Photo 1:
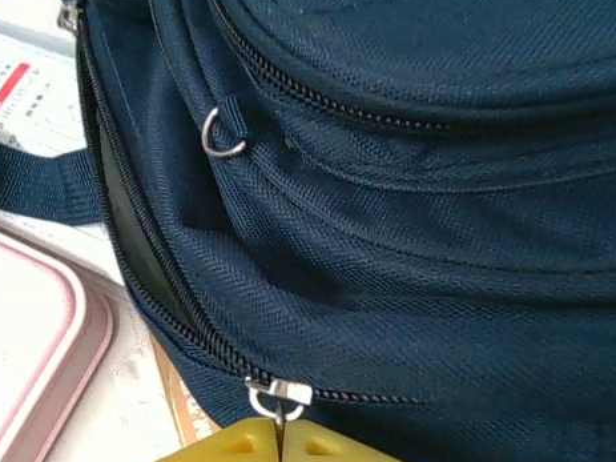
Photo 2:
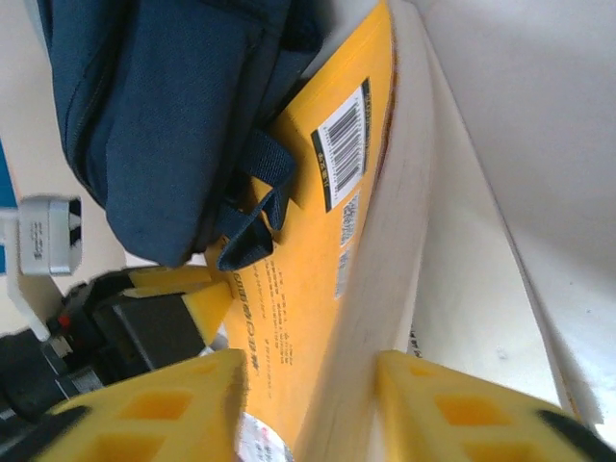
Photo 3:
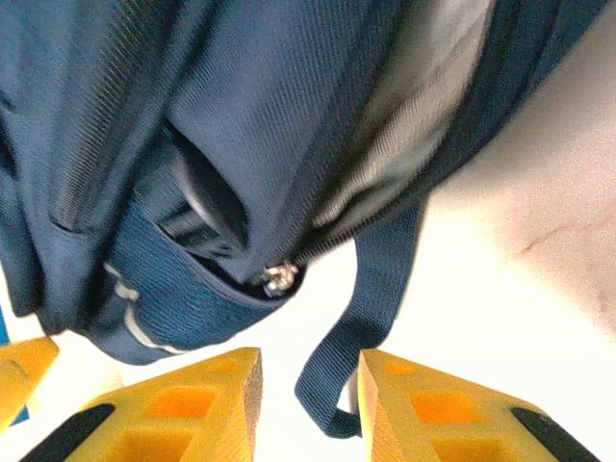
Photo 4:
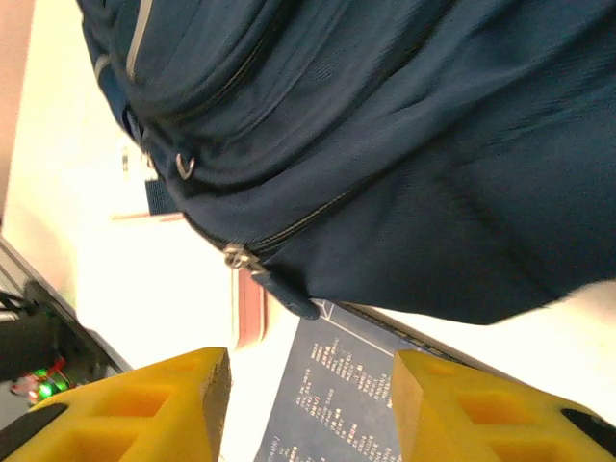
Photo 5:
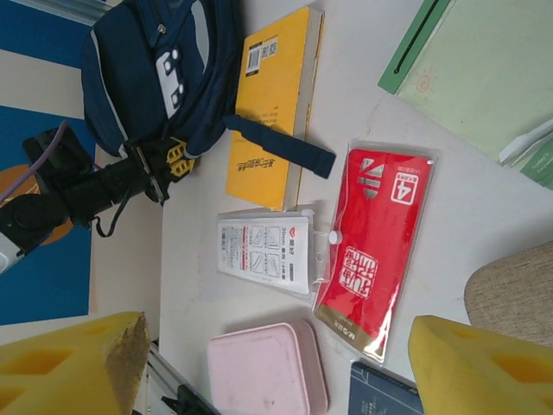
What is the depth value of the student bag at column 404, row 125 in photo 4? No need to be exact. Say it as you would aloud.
eight centimetres
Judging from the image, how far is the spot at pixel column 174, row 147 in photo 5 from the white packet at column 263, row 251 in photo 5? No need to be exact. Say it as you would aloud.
twenty-three centimetres
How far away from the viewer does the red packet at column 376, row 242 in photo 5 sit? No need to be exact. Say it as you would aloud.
twenty-seven centimetres
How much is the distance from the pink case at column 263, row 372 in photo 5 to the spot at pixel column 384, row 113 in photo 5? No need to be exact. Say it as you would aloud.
twenty-eight centimetres
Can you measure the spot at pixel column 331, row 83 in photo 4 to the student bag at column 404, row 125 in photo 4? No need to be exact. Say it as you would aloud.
two centimetres
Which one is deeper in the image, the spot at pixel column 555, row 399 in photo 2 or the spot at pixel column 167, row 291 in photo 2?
the spot at pixel column 167, row 291 in photo 2
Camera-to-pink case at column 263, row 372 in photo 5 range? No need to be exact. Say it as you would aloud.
thirty-five centimetres
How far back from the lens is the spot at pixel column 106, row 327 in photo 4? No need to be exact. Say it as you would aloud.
thirty centimetres
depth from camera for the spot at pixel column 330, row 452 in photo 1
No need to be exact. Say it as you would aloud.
eight centimetres
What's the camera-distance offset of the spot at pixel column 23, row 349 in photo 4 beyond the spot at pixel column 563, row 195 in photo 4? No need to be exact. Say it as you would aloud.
twenty-nine centimetres
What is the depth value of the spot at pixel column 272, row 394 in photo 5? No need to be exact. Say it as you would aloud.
thirty-four centimetres
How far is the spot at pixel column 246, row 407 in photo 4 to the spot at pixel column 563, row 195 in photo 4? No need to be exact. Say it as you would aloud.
twenty-two centimetres
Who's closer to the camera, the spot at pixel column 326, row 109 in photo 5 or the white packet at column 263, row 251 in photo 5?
the spot at pixel column 326, row 109 in photo 5
